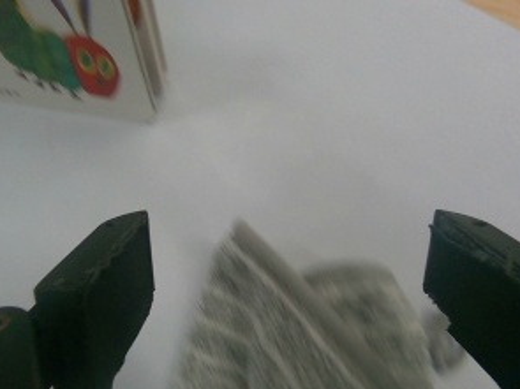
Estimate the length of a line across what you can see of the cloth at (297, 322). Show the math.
True span ≈ 10.7 cm
Opposite edges: (194, 322), (418, 322)
Span in pixels = 418 - 194 = 224 px
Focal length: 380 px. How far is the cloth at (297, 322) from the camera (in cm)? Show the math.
Distance from the camera = focal length · true span / span in pixels = 380 · 10.7 / 224 = 18.2 cm
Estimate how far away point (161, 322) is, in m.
0.181
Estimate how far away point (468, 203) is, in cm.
21.7
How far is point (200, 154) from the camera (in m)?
0.226
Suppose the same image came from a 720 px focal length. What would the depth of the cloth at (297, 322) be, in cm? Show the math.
Distance from the camera = focal length · true span / span in pixels = 720 · 10.7 / 224 = 34.4 cm
